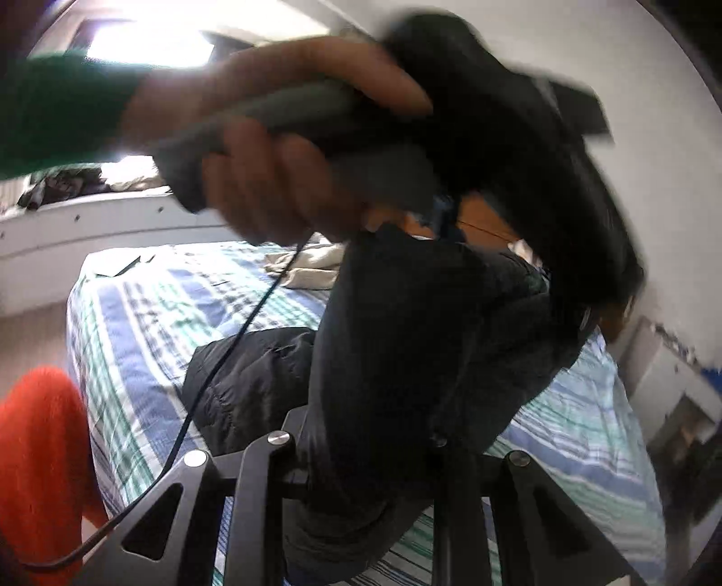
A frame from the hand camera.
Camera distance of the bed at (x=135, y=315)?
376 mm
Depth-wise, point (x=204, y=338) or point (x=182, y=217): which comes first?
Point (x=204, y=338)
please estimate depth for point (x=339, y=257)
851 mm
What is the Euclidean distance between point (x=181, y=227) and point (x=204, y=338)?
1558 mm
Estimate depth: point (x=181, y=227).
1514 mm
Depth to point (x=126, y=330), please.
334 mm
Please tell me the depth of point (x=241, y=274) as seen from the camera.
655 mm
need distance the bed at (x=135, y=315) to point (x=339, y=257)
609 mm
